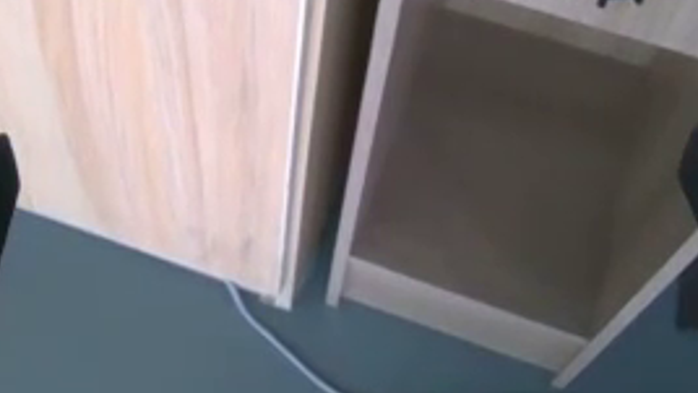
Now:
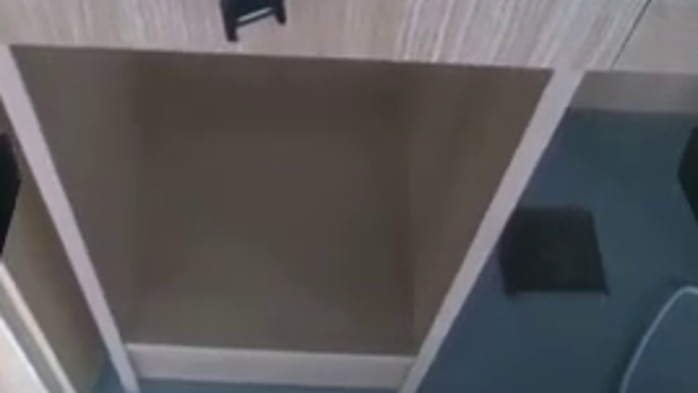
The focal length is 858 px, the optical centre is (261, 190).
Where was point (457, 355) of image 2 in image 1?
[617, 362]
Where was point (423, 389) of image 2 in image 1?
[579, 379]
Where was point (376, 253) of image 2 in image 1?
[577, 246]
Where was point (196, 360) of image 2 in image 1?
[398, 289]
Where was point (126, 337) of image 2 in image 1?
[352, 249]
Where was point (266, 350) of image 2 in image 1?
[464, 295]
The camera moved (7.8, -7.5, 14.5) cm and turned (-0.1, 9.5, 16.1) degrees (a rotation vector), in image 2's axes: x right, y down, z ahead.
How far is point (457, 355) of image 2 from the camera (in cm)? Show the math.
Match in image 1: (617, 362)
Lens distortion: small
Corrected for the turn = (617, 362) rotated by (0.1, -9.5, -16.1) degrees = (492, 271)
Parallax in y = 271 − 355 = -84 px
Pixels from centre = 271 − 190 = 81 px
Depth = (focal length × move down − pixels from centre × move ahead) / parallax = (858 × (-7.5) − 81 × 14.5) / (-84) = (-6435 − 1174.5) / (-84) = -7609.5 / (-84) = 90.6 cm
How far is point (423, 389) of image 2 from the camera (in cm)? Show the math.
Match in image 1: (579, 379)
Lens distortion: small
Corrected for the turn = (579, 379) rotated by (0.1, -9.5, -16.1) degrees = (464, 297)
Parallax in y = 297 − 389 = -92 px
Pixels from centre = 297 − 190 = 107 px
Depth = (focal length × move down − pixels from centre × move ahead) / parallax = (858 × (-7.5) − 107 × 14.5) / (-92) = (-6435 − 1551.5) / (-92) = -7986.5 / (-92) = 86.8 cm
